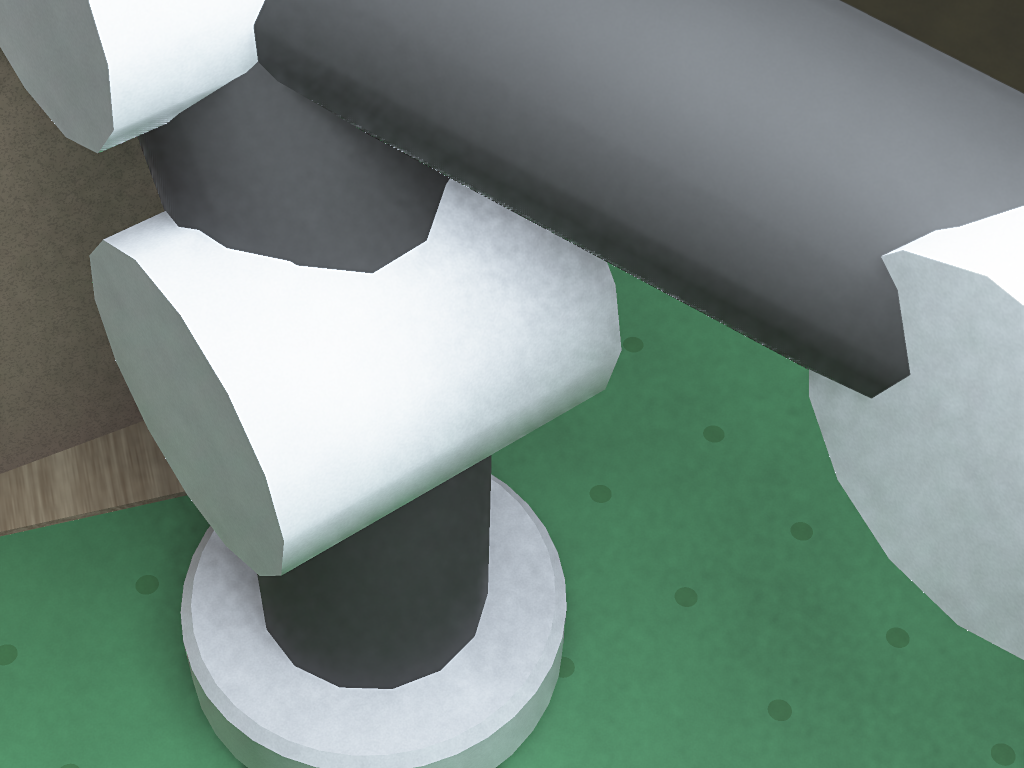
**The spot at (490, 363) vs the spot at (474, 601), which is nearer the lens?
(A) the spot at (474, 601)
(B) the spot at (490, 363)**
(B)

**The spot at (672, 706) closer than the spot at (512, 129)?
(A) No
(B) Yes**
(A)

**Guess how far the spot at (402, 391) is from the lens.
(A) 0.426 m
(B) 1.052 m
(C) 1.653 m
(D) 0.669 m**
(A)

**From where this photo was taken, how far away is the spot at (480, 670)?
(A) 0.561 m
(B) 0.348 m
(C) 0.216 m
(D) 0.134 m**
(A)

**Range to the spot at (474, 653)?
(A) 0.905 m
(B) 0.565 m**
(B)

